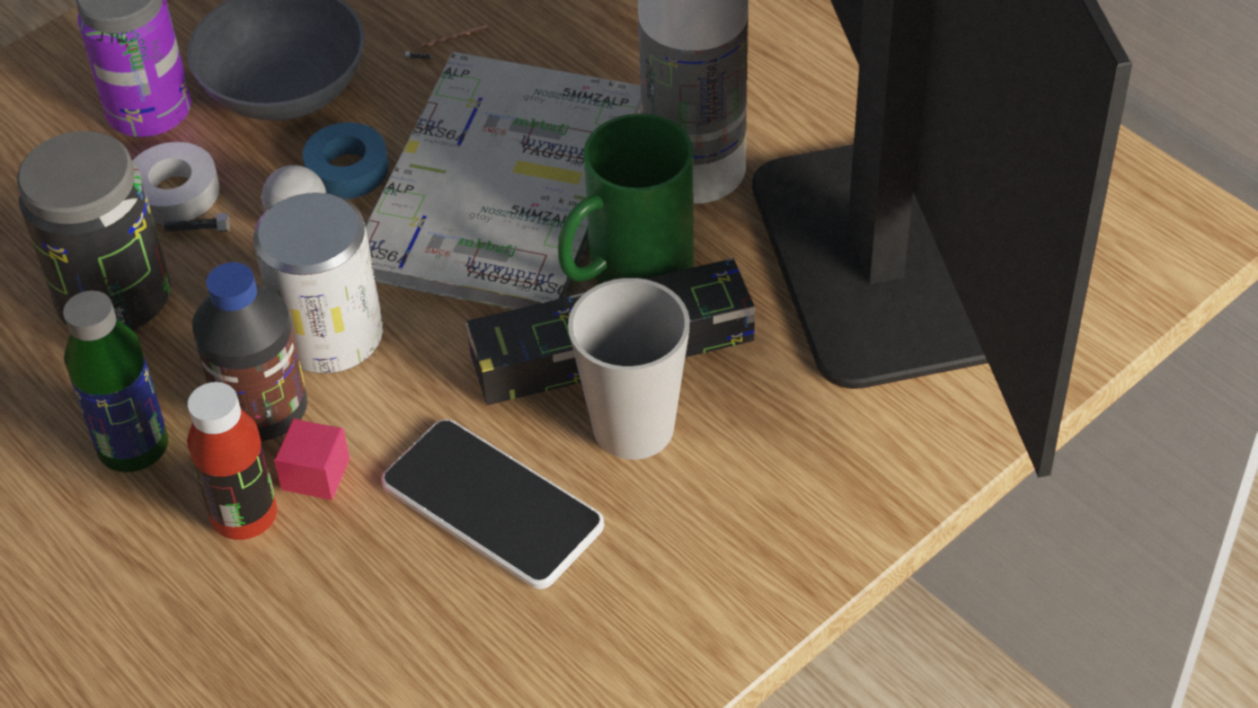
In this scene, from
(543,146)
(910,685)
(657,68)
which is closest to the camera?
(657,68)

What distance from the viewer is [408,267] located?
155.1 centimetres

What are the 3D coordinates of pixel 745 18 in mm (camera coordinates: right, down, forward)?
(79, -229, 1499)

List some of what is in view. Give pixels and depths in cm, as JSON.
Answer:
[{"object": "bottle", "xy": [229, 464], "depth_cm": 136.2}, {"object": "bolt", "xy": [199, 224], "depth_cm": 159.3}]

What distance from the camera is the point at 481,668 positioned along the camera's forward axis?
1.357 m

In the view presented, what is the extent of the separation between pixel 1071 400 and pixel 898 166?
7.79 inches

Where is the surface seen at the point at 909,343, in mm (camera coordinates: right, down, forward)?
(192, -7, 1500)

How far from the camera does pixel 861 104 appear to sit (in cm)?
146.3

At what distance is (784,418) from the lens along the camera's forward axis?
1.475 meters

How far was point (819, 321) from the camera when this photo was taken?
151.6 centimetres

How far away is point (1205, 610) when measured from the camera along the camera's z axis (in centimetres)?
197.6

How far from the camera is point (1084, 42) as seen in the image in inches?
43.42

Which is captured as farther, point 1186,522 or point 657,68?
point 1186,522

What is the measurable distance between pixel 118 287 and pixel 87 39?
0.212 meters

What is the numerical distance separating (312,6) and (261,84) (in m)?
0.073

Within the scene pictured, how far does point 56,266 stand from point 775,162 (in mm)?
519

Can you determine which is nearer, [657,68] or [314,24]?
[657,68]

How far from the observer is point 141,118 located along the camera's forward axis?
1.643 metres
